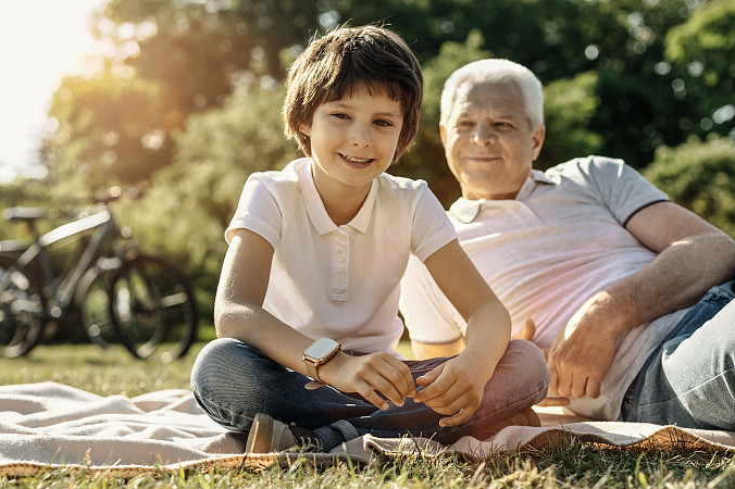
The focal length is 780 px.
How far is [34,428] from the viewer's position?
96.5 inches

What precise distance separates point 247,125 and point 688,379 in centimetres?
1049

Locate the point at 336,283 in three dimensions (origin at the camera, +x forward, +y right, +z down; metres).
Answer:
(2.48, -0.10, 0.12)

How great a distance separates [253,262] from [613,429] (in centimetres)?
115

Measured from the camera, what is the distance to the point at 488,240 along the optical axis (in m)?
2.94

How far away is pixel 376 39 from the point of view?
2498 millimetres

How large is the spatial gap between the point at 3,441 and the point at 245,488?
0.75 meters

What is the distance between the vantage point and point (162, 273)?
1070cm

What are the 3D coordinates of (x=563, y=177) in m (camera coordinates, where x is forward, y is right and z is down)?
(3.08, 0.78, -0.27)

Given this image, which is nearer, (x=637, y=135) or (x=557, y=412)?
(x=557, y=412)

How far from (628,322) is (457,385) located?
84 centimetres

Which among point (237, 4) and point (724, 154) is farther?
point (237, 4)

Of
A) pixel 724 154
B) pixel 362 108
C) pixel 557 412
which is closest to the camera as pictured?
pixel 362 108

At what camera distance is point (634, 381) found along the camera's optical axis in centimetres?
259

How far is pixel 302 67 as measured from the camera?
8.41 feet

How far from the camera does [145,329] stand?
308 inches

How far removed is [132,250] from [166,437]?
207 inches

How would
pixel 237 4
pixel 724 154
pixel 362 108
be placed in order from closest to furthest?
pixel 362 108
pixel 724 154
pixel 237 4

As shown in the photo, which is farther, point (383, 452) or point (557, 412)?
point (557, 412)

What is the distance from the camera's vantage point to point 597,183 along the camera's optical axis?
10.1ft

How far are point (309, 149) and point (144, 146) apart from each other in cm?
2185

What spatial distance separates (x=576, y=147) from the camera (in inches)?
489

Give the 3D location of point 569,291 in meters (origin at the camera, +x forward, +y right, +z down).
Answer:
(2.84, 0.74, 0.17)
